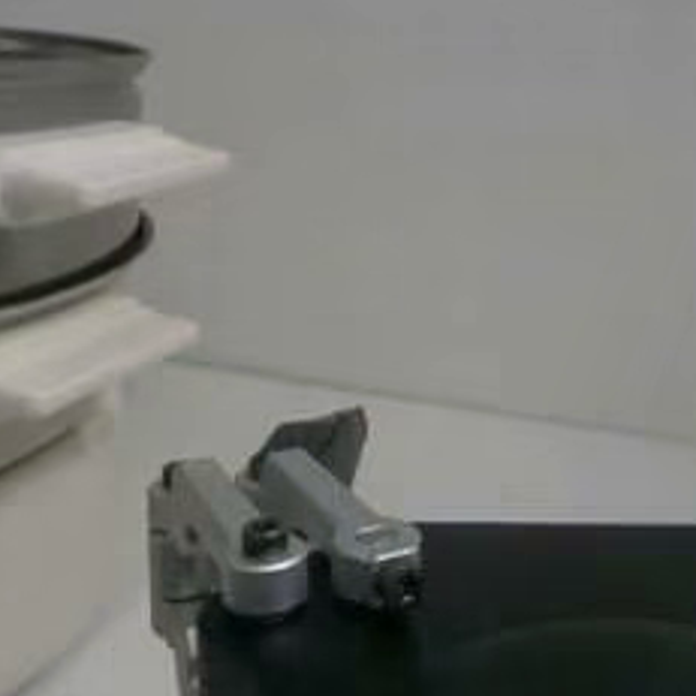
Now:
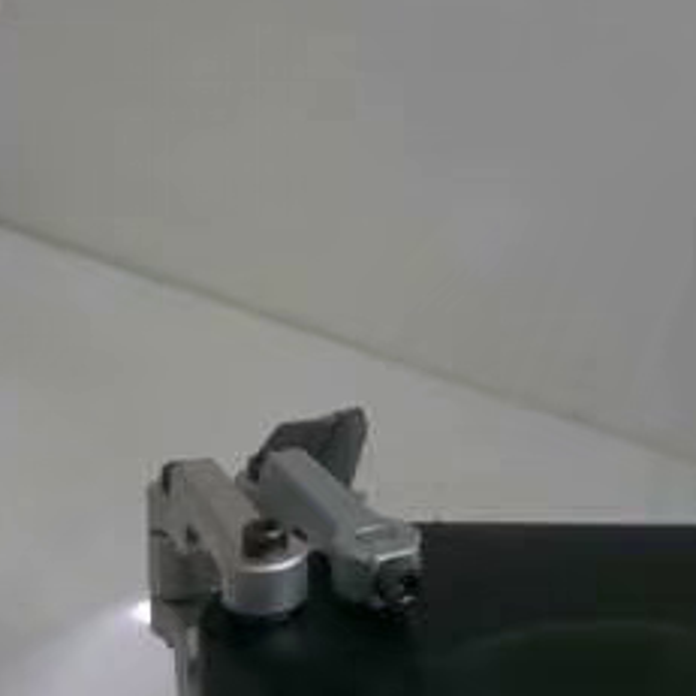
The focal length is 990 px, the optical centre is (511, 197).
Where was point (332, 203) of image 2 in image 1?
[478, 286]
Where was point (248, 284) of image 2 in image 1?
[410, 376]
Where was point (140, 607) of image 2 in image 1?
hidden
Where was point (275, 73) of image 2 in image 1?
[406, 176]
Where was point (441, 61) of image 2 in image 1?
[558, 137]
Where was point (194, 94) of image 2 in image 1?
[333, 209]
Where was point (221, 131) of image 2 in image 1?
[363, 238]
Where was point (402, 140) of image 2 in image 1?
[533, 216]
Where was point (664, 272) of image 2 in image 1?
out of view
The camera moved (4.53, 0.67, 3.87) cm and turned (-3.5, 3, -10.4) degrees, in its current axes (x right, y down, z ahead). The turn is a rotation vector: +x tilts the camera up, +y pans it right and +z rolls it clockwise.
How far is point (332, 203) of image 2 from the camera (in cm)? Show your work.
Match in image 1: (478, 286)
Lens distortion: small
Without the rotation = (478, 286) rotated by (3.5, -3, 10.4) degrees = (416, 214)
Parallax in x = 416 − 332 = 84 px
Pixels from centre = 416 − 511 = -95 px
Depth = (focal length × move right − pixels from centre × move ahead) / parallax = (990 × 4.53 − (-95) × 3.87) / 84 = (4484.7 − (-367.65)) / 84 = 4852.35 / 84 = 57.8 cm
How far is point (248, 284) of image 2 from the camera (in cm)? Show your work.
Match in image 1: (410, 376)
Lens distortion: small
Without the rotation = (410, 376) rotated by (3.5, -3, 10.4) degrees = (333, 290)
Parallax in x = 333 − 248 = 85 px
Pixels from centre = 333 − 511 = -178 px
Depth = (focal length × move right − pixels from centre × move ahead) / parallax = (990 × 4.53 − (-178) × 3.87) / 85 = (4484.7 − (-688.86)) / 85 = 5173.56 / 85 = 60.9 cm
